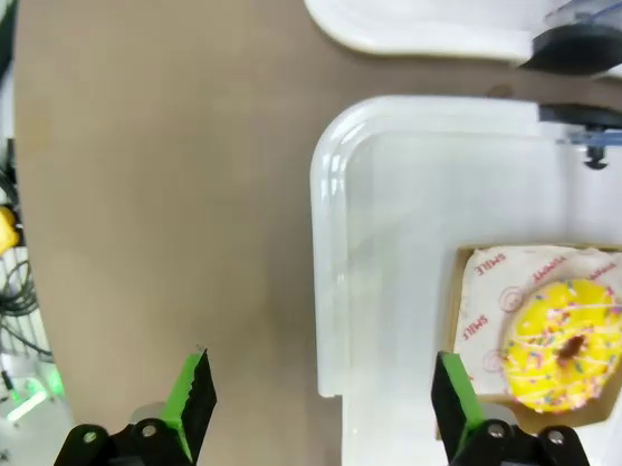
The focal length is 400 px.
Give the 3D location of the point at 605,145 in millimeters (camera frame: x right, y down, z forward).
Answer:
(145, -45, 160)

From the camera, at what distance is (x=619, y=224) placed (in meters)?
0.22

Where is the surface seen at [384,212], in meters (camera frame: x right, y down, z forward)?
(0.044, -0.012, 0.237)

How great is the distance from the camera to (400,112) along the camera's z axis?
209 millimetres

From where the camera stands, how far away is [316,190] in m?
0.22

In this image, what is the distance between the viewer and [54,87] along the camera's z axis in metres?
0.25

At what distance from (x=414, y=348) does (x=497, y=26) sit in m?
0.21

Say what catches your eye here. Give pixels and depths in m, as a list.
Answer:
- yellow donut [565,343]: 0.214 m

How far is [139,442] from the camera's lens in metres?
0.09

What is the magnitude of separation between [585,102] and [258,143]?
218mm

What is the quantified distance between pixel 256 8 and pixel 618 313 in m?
0.30

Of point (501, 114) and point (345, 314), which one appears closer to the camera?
point (501, 114)

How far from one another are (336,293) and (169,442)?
157 millimetres

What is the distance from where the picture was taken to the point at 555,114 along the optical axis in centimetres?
17.8

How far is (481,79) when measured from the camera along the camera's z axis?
0.730 feet

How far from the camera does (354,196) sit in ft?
0.77

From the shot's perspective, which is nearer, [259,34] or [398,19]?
[398,19]

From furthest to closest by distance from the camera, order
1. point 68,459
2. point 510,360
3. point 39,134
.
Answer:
point 39,134, point 510,360, point 68,459
